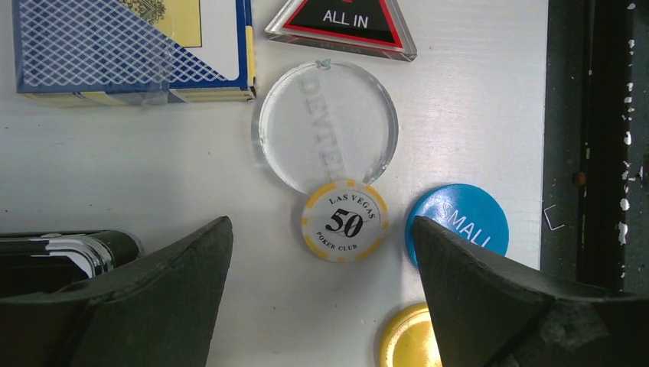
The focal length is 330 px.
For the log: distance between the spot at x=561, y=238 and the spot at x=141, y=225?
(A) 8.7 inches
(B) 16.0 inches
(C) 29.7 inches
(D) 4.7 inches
(A) 8.7 inches
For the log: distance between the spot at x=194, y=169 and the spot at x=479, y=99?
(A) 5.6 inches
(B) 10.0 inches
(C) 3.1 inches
(A) 5.6 inches
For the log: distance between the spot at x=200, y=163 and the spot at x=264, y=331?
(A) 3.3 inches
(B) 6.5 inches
(A) 3.3 inches
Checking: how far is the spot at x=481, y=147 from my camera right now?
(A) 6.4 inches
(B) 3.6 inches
(A) 6.4 inches
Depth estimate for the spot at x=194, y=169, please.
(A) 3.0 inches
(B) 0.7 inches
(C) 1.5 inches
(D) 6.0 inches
(D) 6.0 inches
